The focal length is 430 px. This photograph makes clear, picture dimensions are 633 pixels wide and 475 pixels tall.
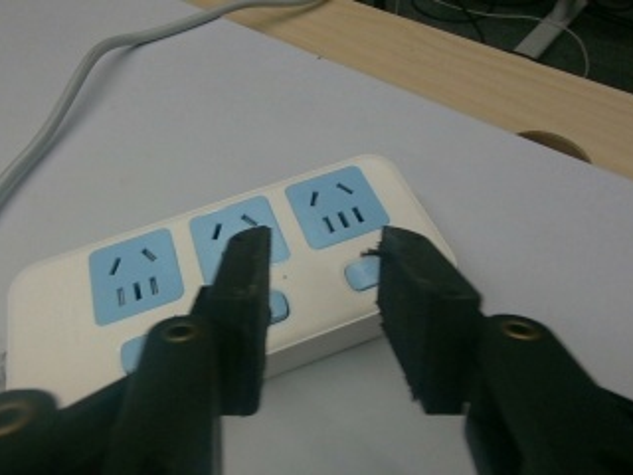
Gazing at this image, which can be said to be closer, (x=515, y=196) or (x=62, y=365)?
(x=62, y=365)

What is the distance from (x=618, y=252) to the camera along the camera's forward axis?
19.6 cm

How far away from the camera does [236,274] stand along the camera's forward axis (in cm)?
8.4

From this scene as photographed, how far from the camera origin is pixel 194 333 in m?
0.071

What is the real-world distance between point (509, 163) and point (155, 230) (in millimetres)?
175

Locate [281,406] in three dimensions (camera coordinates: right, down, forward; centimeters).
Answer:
(-1.3, 6.5, 16.4)

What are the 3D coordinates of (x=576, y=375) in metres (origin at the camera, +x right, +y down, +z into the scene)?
(0.037, 0.020, 0.064)

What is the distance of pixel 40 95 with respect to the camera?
0.880 feet

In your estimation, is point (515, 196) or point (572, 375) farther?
point (515, 196)

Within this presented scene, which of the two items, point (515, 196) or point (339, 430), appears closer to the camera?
point (339, 430)

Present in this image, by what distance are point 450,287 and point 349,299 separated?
0.078m

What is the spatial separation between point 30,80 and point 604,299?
352 mm

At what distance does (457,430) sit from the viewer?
158mm

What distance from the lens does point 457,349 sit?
7.8 cm

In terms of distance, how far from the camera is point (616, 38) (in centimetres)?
135.7

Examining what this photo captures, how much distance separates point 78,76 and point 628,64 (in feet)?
4.996

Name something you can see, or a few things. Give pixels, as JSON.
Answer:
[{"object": "white power strip", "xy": [216, 268]}]

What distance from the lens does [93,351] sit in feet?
0.477
